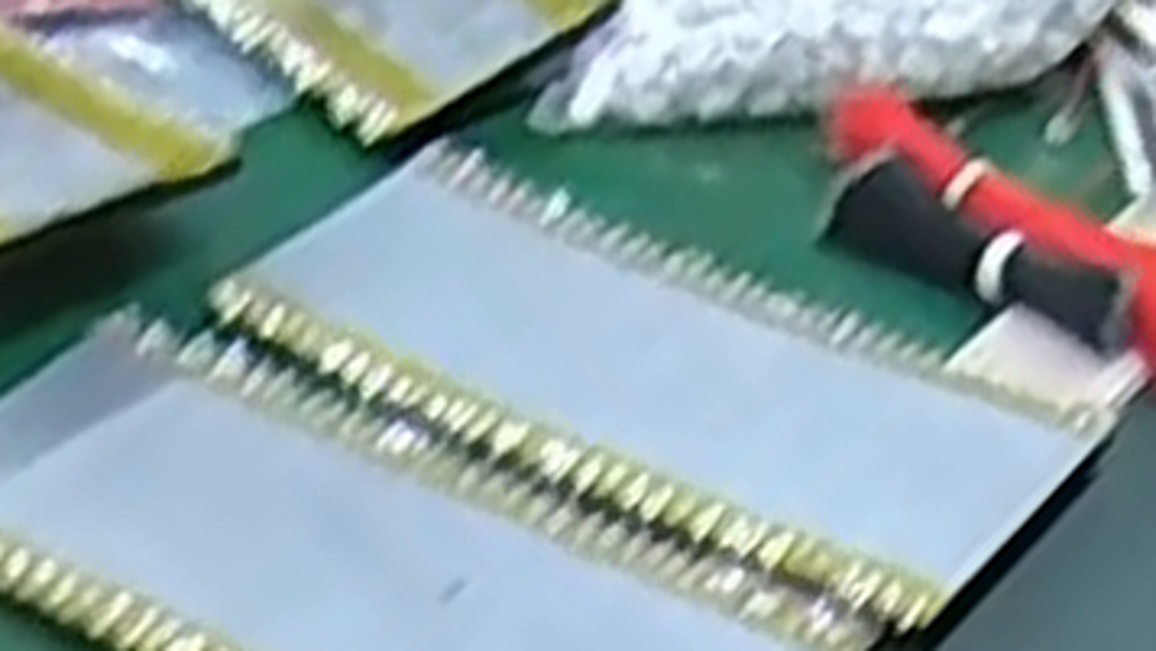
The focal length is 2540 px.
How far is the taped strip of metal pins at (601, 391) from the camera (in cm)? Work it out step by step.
Opposite edges: (303, 228), (1008, 536)
Real size ~ 18.0 cm
Apparent size = sqrt((1008 - 303)**2 + (536 - 228)**2) = 769 px
Depth = focal length * real size / apparent size = 2540 * 18.0 / 769 = 59.5 cm
